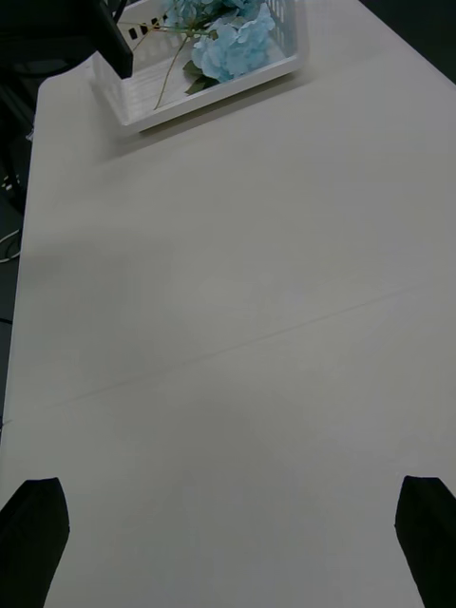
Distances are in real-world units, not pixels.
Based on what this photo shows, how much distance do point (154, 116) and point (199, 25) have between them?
0.211 m

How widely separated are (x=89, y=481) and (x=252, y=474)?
0.175 metres

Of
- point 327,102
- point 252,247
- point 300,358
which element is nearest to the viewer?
point 300,358

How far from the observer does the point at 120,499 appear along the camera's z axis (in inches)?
14.74

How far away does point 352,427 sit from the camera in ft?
1.156

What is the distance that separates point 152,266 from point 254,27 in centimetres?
49.6

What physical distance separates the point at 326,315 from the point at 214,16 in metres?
0.611

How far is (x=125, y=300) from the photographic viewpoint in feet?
1.654

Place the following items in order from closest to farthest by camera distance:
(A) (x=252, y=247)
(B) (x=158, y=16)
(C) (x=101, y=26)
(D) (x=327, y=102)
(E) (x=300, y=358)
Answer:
(C) (x=101, y=26) < (E) (x=300, y=358) < (A) (x=252, y=247) < (D) (x=327, y=102) < (B) (x=158, y=16)

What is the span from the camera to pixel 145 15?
0.738m

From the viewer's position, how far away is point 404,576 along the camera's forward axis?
0.289 metres

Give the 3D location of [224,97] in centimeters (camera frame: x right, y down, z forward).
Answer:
(0.3, -36.3, 64.7)

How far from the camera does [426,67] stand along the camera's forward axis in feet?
1.919

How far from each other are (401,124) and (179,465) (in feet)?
1.785

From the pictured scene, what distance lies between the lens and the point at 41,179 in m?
0.712

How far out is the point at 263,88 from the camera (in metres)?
0.669

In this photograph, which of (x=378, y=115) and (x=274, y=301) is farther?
(x=378, y=115)

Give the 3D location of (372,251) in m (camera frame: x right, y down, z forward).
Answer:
(0.178, -0.064, 0.443)

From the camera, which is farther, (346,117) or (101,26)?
(346,117)

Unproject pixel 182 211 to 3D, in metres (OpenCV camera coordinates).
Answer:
(-0.060, -0.141, 0.563)

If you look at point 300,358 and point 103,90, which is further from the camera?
point 103,90

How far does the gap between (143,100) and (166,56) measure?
0.140 m

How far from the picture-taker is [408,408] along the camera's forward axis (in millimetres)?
349
